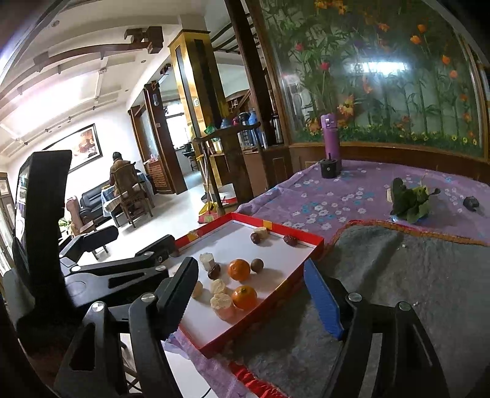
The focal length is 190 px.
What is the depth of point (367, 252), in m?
0.27
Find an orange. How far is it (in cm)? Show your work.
Position in the image: (244, 297)
Endpoints: (231, 297), (257, 297)
Apparent span = 257 - 231 = 26 px
True span ≈ 3.4 cm
Distance from the camera = focal length · true span / apparent span = 190 · 3.4 / 26 = 24.8 cm
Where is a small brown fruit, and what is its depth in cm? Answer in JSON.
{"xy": [257, 264], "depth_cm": 29.1}
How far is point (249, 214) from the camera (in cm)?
51.2
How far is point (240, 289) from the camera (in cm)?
23.4
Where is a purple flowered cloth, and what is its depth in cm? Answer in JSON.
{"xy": [308, 202], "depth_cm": 49.9}
